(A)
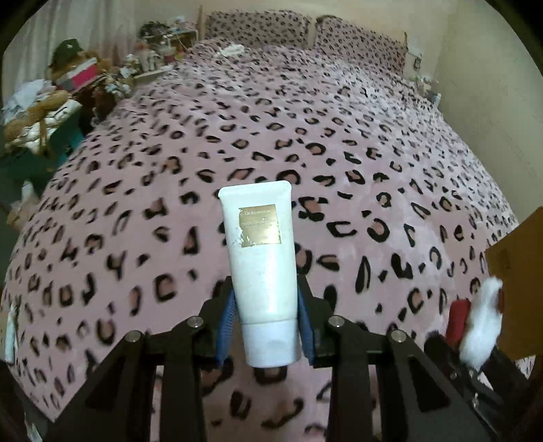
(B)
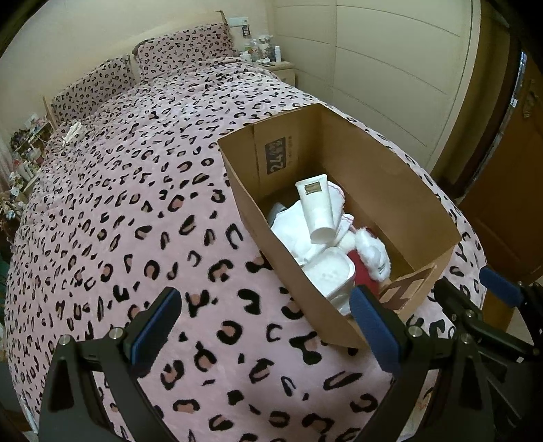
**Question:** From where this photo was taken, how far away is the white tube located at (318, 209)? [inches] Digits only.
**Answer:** 9.1

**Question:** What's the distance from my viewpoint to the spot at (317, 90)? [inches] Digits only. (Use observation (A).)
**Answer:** 21.2

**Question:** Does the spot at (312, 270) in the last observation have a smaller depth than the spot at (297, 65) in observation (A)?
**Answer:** Yes.

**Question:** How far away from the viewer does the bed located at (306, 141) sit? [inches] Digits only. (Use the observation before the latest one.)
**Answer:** 14.0

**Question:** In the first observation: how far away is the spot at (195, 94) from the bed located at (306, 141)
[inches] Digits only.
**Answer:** 14.7

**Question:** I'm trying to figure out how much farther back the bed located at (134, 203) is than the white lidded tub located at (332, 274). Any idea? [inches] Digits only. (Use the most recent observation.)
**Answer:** 6.9

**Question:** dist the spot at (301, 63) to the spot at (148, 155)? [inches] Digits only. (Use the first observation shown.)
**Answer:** 33.5

